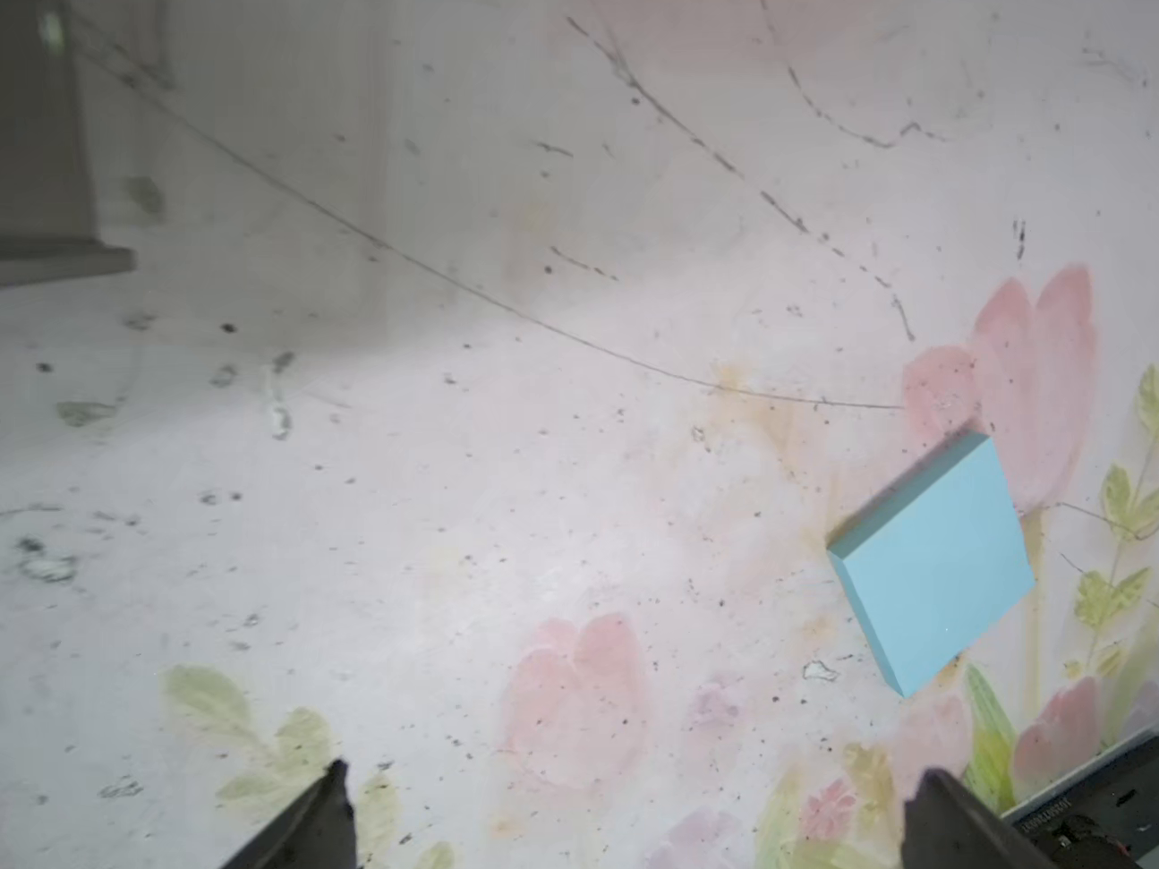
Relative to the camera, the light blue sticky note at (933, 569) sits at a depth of 24 cm.
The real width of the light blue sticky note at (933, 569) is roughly 8 cm.
